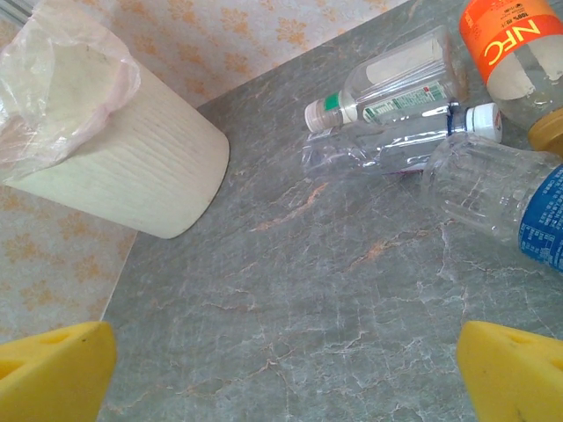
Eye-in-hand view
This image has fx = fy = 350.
The left/right gap between the gripper fingers and the orange-label bottle at 495,26 measures 15.9 cm to the right.
Measured along the approach axis, the fingertips are short of the orange-label bottle at 495,26 by 22.4 cm.
The fingertips would draw level with the QR-coded blue-label bottle at 540,236 after a forward move of 9.2 cm.
To center on the QR-coded blue-label bottle at 540,236, the arm must translate right.
To point straight at the orange-label bottle at 495,26, the robot's hand shifts in its camera picture up.
